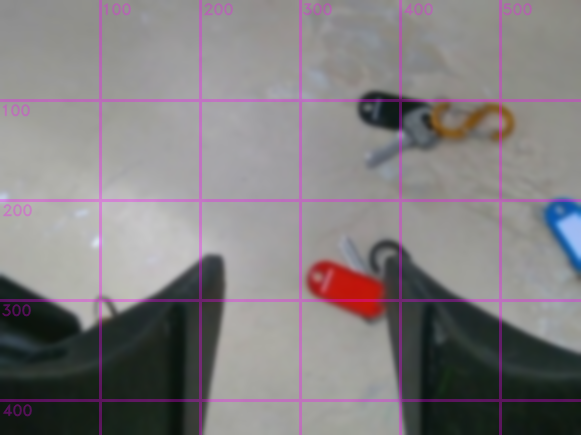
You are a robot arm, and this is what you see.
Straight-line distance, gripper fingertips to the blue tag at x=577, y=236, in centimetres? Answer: About 20.4cm straight-line.
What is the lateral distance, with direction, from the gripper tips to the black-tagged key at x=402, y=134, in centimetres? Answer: Close to 6.0cm right.
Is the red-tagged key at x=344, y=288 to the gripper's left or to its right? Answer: Right, that's it.
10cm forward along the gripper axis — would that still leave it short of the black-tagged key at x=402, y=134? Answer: yes
